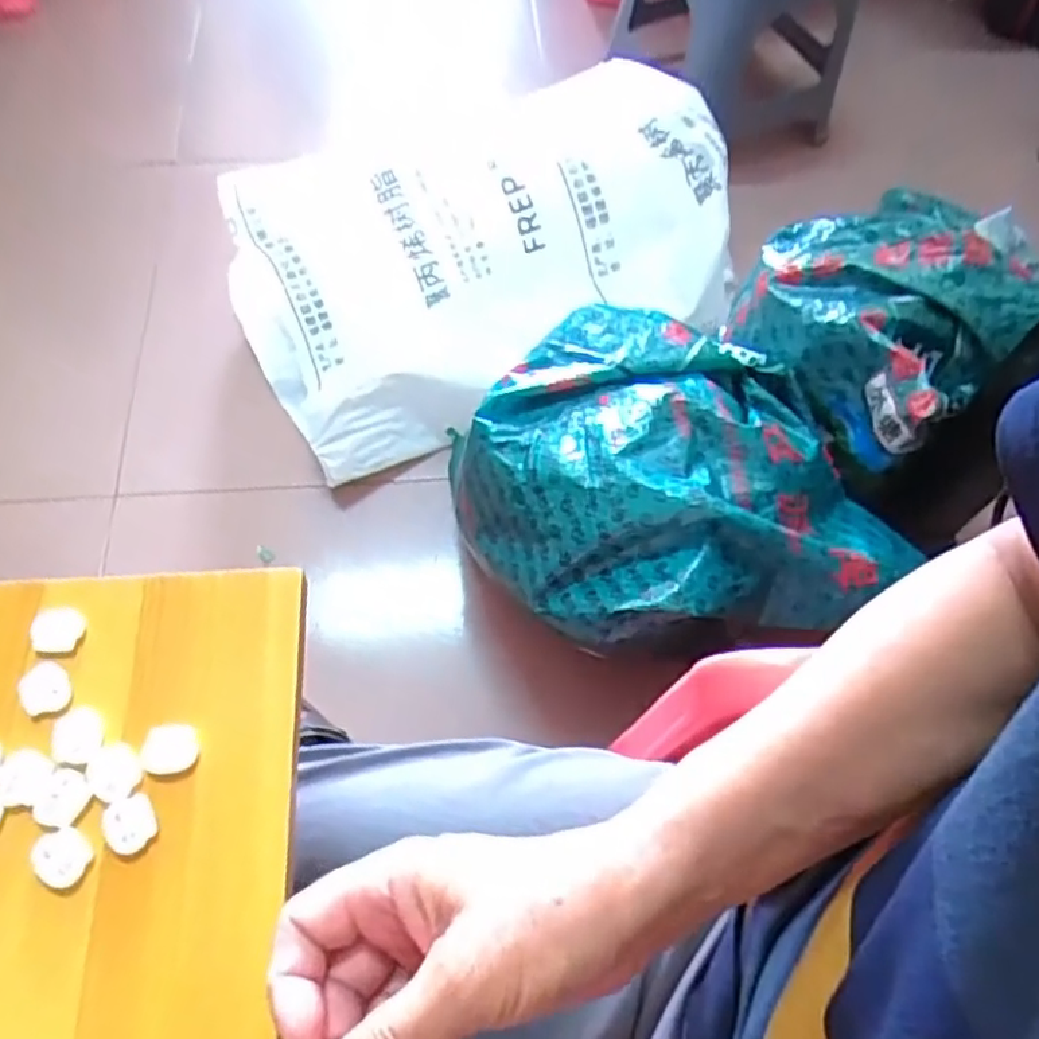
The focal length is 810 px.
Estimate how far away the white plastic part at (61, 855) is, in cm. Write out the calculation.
Edges: (61, 828), (61, 891)
True size ≈ 2.6 cm
Apparent size = 891 - 828 = 63 px
Depth = focal length * true size / apparent size = 810 * 2.6 / 63 = 33.4 cm
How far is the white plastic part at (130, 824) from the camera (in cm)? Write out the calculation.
Edges: (132, 794), (132, 857)
True size ≈ 2.6 cm
Apparent size = 857 - 794 = 63 px
Depth = focal length * true size / apparent size = 810 * 2.6 / 63 = 33.4 cm
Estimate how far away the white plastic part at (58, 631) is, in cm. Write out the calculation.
Edges: (29, 630), (86, 630)
True size ≈ 2.6 cm
Apparent size = 86 - 29 = 57 px
Depth = focal length * true size / apparent size = 810 * 2.6 / 57 = 36.9 cm
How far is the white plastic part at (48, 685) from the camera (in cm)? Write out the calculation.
Edges: (44, 660), (44, 717)
True size ≈ 2.5 cm
Apparent size = 717 - 660 = 57 px
Depth = focal length * true size / apparent size = 810 * 2.5 / 57 = 35.5 cm
